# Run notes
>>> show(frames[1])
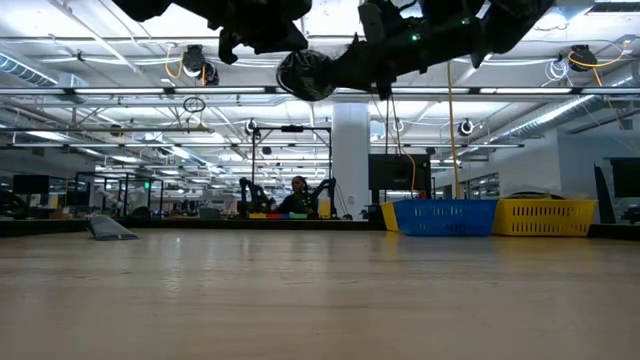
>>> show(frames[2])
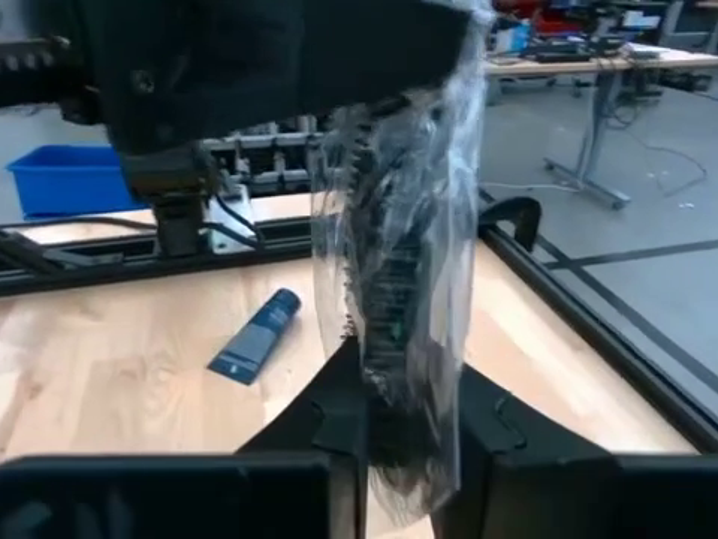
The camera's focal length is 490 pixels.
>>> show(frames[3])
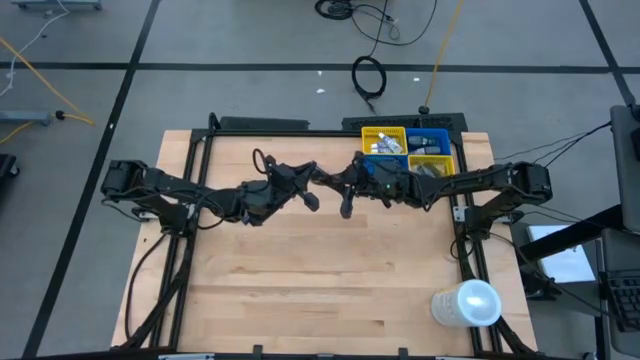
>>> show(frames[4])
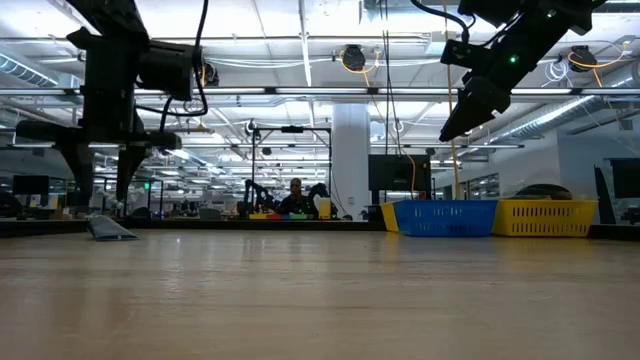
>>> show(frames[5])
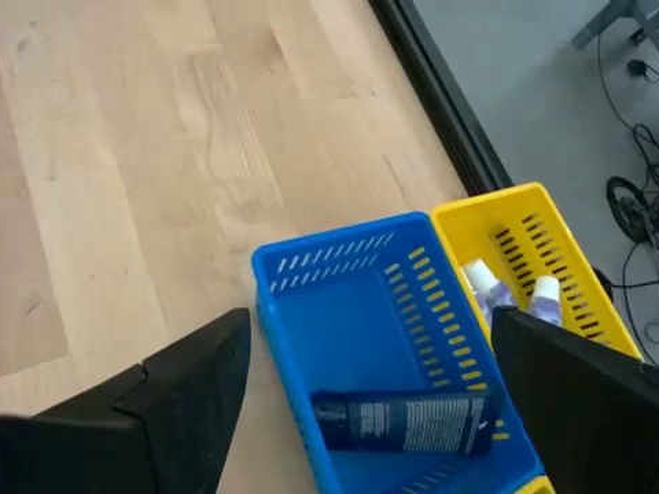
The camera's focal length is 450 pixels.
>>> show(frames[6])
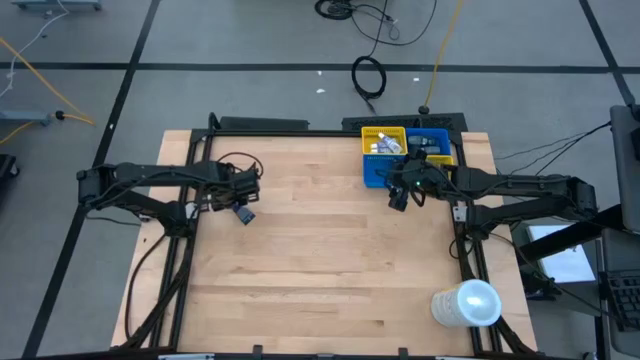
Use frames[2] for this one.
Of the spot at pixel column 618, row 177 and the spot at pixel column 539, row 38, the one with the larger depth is the spot at pixel column 618, row 177.
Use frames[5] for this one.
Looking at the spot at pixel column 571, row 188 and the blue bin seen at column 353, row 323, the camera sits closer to the blue bin seen at column 353, row 323.
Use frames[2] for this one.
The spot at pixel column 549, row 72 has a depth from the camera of 2.2 meters.
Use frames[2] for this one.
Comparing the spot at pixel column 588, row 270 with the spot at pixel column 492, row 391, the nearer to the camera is the spot at pixel column 492, row 391.
